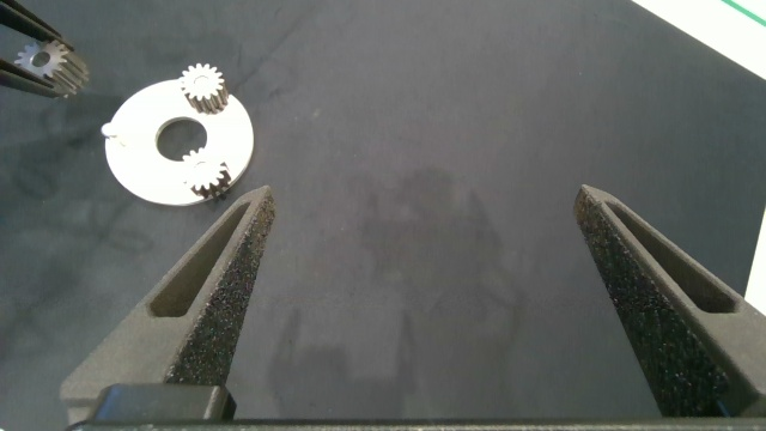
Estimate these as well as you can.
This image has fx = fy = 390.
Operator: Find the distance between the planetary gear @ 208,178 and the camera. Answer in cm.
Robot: 35.5 cm.
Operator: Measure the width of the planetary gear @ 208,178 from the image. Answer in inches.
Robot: 1.4 in.
